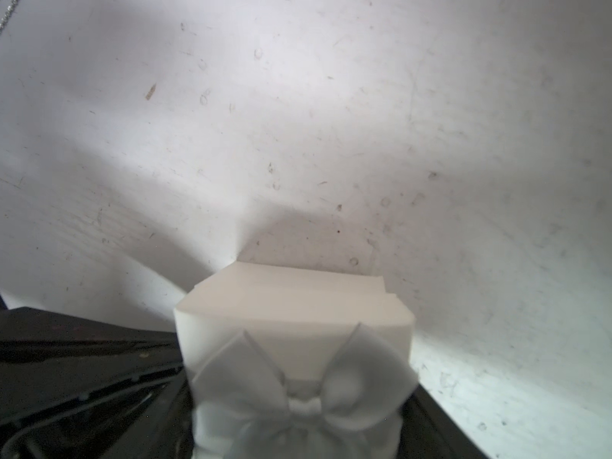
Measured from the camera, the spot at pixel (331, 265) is 12.2 cm away.
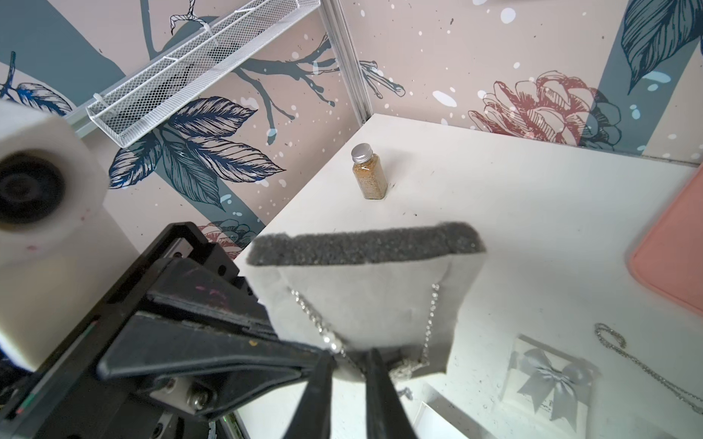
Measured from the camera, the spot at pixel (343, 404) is 36.8 cm away.
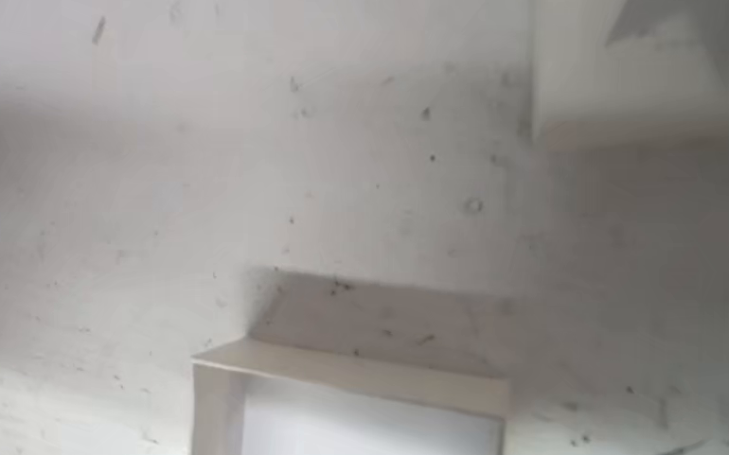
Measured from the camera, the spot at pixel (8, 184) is 20.4 cm away.
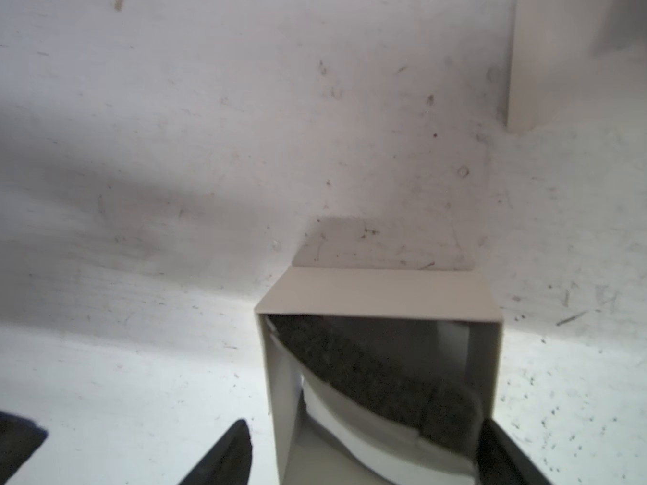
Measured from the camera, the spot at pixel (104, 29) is 11.9 cm away.
